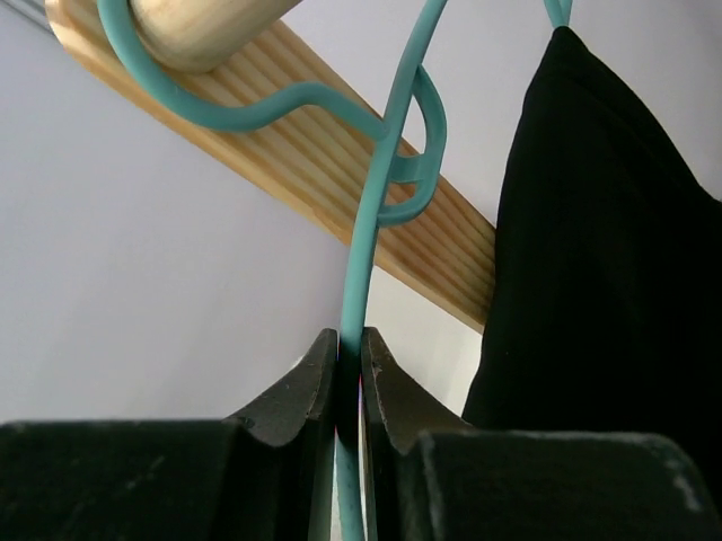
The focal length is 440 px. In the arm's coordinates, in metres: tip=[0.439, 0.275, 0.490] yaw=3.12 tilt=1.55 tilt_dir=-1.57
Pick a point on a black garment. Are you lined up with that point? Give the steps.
Black garment: at (602, 335)
Going straight down, the gripper lands at: (473, 400)
Error right in the image ≈ 0.056 m
Error up in the image ≈ 0.018 m
Image right, in the arm's axes = (cos(yaw), sin(yaw)) = (cos(3.12), sin(3.12)) = (-1.000, 0.022)
Image up, in the arm's axes = (-sin(yaw), cos(yaw)) = (-0.022, -1.000)
Move = error right × image right + error up × image up = 0.056 × (-1.000, 0.022) + 0.018 × (-0.022, -1.000) = (-0.056, -0.017) m
Target = tip + move = (0.439, 0.275) + (-0.056, -0.017) = (0.383, 0.258) m
Distance to move = √((-0.056)² + (-0.017)²) = 0.059 m
Lined up (within 0.02 m)? 0.059 ≥ 0.02, so no
